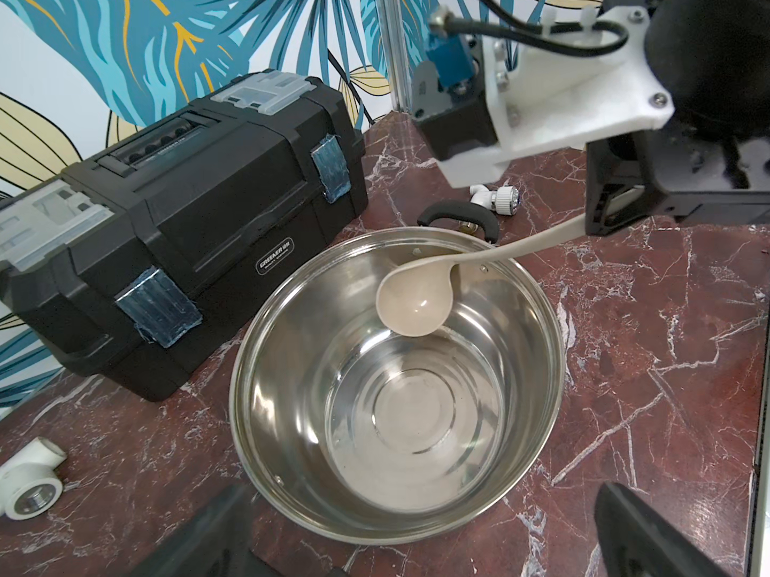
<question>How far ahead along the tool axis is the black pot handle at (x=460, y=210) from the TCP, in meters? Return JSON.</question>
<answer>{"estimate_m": 0.31}</answer>
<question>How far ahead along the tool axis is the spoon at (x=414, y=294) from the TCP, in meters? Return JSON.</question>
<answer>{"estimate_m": 0.28}</answer>
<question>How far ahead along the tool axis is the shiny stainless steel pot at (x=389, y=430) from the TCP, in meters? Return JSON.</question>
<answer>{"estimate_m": 0.21}</answer>
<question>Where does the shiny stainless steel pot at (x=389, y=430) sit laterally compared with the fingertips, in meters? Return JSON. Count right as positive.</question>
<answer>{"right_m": -0.03}</answer>
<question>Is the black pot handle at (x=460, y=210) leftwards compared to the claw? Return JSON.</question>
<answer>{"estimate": false}</answer>
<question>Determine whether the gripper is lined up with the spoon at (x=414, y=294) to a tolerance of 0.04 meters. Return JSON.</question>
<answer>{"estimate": false}</answer>
